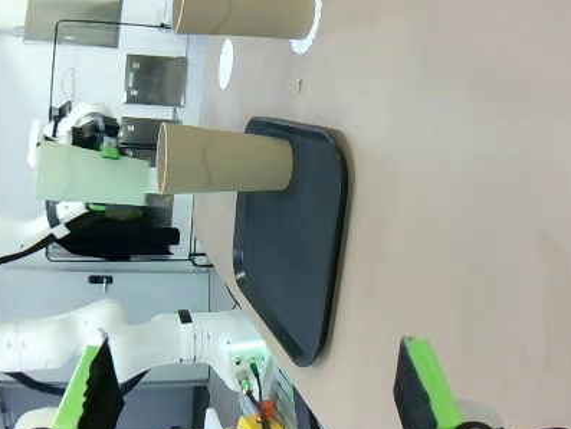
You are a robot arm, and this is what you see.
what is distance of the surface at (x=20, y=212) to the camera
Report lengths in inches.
Roughly 155.6 in
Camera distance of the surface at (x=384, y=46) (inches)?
Roughly 17.4 in
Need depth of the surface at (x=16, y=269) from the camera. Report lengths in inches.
Roughly 159.5 in
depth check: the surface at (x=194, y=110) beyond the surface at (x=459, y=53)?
Yes
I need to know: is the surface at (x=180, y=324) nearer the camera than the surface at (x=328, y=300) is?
No
